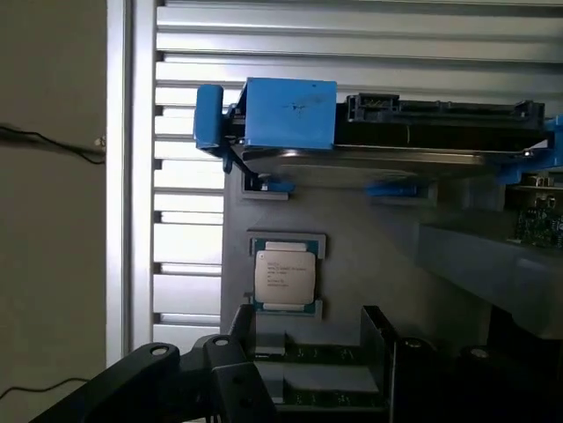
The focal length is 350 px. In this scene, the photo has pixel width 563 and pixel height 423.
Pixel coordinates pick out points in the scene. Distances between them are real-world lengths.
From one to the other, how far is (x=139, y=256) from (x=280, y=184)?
0.119 meters

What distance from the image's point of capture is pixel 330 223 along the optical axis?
0.813ft

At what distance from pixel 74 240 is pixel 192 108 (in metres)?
1.011

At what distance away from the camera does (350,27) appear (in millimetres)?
246

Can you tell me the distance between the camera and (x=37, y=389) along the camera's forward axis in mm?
1103

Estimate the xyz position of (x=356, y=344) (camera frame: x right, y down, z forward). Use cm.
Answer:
(5.6, 9.4, 25.4)

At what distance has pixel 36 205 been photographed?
1068mm

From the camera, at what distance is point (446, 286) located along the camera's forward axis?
0.815ft

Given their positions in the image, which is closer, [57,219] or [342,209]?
[342,209]

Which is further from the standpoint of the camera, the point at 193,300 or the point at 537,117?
the point at 193,300

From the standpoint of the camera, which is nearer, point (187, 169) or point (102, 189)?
point (187, 169)

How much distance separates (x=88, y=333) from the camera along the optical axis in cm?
108.6

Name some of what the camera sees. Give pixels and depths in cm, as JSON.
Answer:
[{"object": "cpu", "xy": [285, 273], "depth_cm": 23.5}, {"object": "hard drive", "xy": [422, 137], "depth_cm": 10.1}, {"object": "grey tray", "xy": [377, 246], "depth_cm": 24.8}]

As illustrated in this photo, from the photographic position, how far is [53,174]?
106.0 centimetres

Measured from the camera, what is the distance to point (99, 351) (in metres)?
1.088

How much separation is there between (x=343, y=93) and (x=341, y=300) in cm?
14.9

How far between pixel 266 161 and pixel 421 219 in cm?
16.6

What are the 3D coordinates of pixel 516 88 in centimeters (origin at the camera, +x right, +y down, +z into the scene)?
(17.0, -9.1, 24.6)
